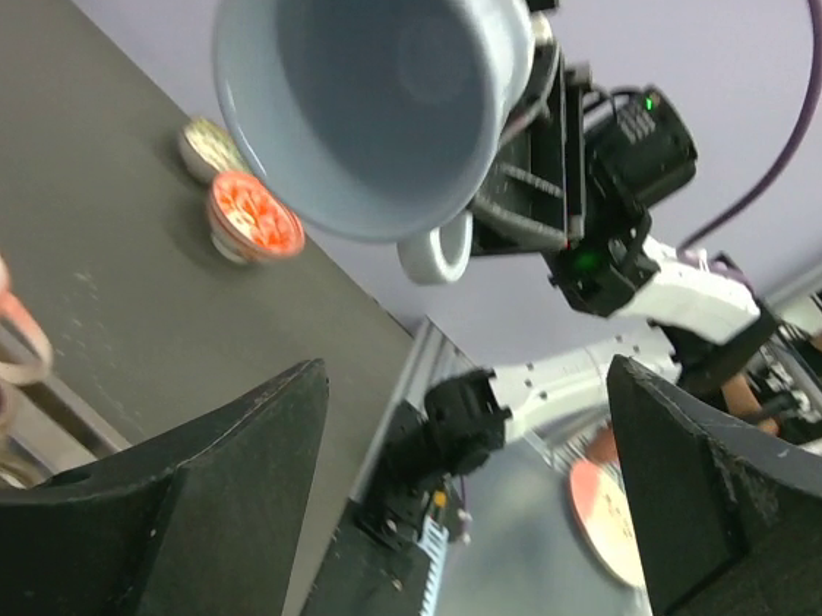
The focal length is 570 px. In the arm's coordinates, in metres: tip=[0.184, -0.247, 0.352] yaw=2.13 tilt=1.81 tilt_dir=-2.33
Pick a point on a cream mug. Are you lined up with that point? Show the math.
Cream mug: pixel (3, 305)
Going straight down, the gripper lands: below the picture
Gap right in the picture ≈ -0.144 m
Gap up in the picture ≈ 0.158 m
Picture right, in the arm's axes = (cos(yaw), sin(yaw)) = (cos(2.13), sin(2.13)) = (-0.531, 0.848)
Picture up, in the arm's axes = (-sin(yaw), cos(yaw)) = (-0.848, -0.531)
Move = gap right × picture right + gap up × picture up = -0.144 × (-0.531, 0.848) + 0.158 × (-0.848, -0.531) = (-0.058, -0.206) m
Target = tip + move = (0.184, -0.247) + (-0.058, -0.206) = (0.126, -0.453) m
Distance to move = √((-0.058)² + (-0.206)²) = 0.214 m
Lined up (within 0.02 m)? 0.214 ≥ 0.02, so no
